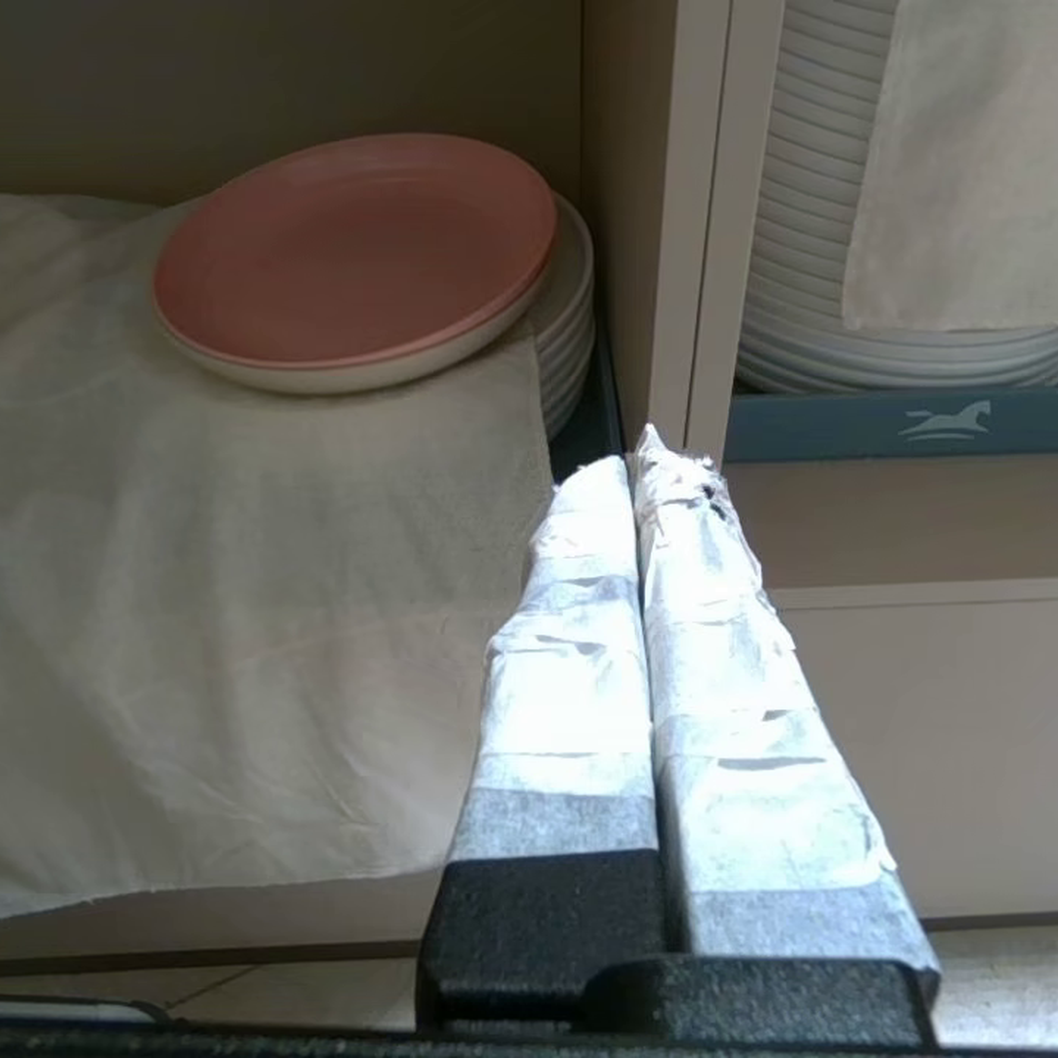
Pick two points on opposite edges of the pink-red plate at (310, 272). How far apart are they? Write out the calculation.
True span ≈ 18.0 cm
Opposite edges: (155, 301), (554, 228)
Span in the image = √((554 − 155)² + (301 − 228)²) = 406 px
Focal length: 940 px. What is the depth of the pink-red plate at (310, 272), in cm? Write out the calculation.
Depth = focal length × true span ÷ span in the image = 940 × 18.0 ÷ 406 = 41.7 cm
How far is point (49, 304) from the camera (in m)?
0.446
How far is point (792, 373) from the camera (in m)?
0.446
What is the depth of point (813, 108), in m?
0.365
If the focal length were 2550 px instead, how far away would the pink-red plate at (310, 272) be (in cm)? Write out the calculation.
Depth = focal length × true span ÷ span in the image = 2550 × 18.0 ÷ 406 = 113.1 cm
